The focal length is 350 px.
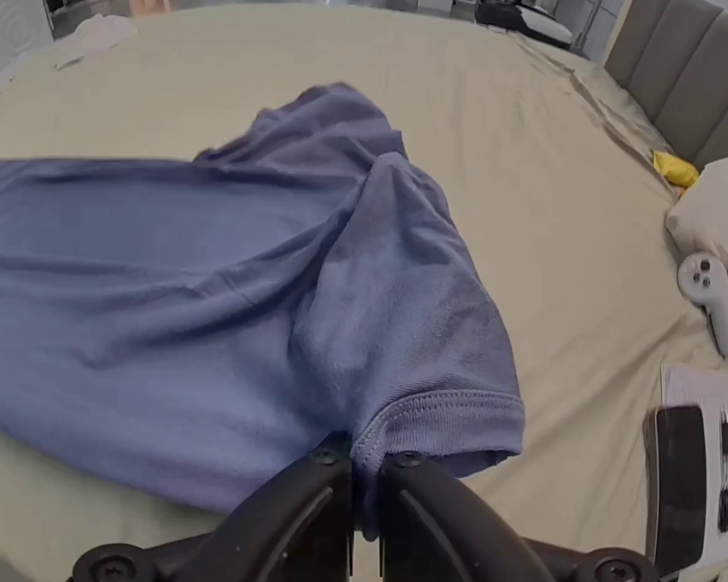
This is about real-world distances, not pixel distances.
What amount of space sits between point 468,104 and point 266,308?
1.319 feet

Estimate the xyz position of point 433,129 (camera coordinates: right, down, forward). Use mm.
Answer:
(82, -193, 377)

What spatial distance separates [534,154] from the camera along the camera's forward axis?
37.6 centimetres

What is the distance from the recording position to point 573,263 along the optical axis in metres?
0.291

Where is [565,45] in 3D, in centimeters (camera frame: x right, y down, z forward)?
(135.7, -166.5, 167.7)

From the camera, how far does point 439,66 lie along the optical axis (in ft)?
1.602

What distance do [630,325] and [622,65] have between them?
32.13 inches

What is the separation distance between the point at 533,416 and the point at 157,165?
373 mm

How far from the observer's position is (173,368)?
19.1 centimetres

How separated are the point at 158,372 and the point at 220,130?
0.929 feet

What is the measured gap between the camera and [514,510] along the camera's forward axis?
180mm

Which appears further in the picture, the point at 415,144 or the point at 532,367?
the point at 415,144

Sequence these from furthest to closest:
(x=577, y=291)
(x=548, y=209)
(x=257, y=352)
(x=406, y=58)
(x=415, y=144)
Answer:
(x=406, y=58) → (x=415, y=144) → (x=548, y=209) → (x=577, y=291) → (x=257, y=352)

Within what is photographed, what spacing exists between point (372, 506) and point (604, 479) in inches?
8.52

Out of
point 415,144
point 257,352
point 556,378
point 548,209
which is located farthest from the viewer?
point 415,144

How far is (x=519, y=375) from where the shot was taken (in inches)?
9.03

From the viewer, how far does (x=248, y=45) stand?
49.1cm

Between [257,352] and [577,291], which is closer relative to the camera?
[257,352]

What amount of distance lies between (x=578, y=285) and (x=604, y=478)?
17.0 cm

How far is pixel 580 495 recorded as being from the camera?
18.4cm

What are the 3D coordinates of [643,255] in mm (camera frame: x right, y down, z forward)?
(321, -40, 311)

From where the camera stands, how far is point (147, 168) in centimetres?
26.7

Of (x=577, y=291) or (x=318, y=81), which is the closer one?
(x=577, y=291)
